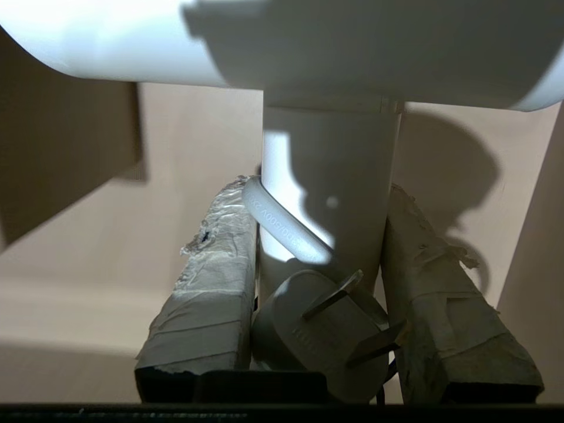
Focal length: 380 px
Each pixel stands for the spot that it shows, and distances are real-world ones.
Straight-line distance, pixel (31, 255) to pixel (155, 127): 14.4 cm.
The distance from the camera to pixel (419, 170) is 23.5 cm.
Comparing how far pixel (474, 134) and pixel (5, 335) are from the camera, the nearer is pixel (474, 134).
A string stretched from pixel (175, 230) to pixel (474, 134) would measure 20.1 cm.
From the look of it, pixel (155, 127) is 24.1 cm from the camera.
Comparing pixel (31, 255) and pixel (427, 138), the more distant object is pixel (31, 255).
